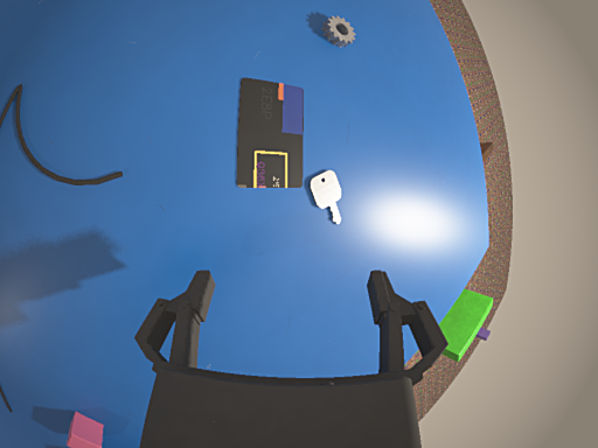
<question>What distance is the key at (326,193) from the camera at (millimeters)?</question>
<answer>203 millimeters from the camera.</answer>
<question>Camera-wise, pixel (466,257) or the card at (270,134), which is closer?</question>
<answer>Closer: the card at (270,134)</answer>
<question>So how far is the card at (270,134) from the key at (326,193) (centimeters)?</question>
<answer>Looks like 6.8 centimeters.</answer>
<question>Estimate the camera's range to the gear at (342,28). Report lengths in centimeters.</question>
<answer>It's roughly 18.4 centimeters from the lens.</answer>
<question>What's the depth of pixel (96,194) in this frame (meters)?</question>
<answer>About 0.120 meters.</answer>
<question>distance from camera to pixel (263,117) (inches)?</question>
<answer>I'd say 6.6 inches.</answer>
